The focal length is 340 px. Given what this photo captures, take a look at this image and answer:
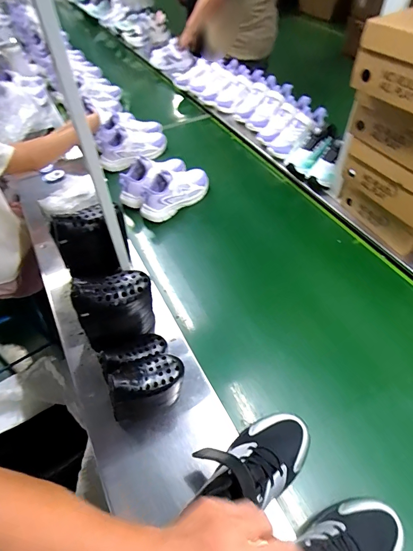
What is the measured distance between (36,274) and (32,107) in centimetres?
66.4

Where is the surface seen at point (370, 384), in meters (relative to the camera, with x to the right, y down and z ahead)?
(0.359, 0.238, 0.740)

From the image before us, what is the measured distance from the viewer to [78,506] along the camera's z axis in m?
0.339

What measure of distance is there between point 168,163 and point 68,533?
0.982 m

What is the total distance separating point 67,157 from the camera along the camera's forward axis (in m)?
1.193

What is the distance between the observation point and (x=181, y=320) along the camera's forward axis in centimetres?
79.2

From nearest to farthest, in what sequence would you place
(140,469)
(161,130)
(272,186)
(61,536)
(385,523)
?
(61,536), (385,523), (140,469), (272,186), (161,130)

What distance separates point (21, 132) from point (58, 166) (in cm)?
26.6

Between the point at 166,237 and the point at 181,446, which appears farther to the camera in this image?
the point at 166,237

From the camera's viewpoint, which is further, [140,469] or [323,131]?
[323,131]

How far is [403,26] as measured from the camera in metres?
0.580

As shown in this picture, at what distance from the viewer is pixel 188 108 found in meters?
1.583

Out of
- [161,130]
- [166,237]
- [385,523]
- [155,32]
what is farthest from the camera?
[155,32]

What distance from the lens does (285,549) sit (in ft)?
1.124

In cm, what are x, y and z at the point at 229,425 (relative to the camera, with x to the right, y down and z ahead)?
(4.2, 28.1, 63.2)

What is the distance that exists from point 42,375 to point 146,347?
65.8 cm

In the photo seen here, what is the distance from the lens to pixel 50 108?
143.3 cm

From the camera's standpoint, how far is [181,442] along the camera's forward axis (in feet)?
1.997

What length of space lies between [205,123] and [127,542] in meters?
1.438

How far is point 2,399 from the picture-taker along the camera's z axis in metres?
1.079

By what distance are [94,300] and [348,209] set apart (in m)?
0.769

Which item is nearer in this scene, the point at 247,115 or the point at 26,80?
the point at 247,115

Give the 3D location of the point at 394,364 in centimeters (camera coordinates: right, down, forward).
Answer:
(41.0, 19.4, 73.7)
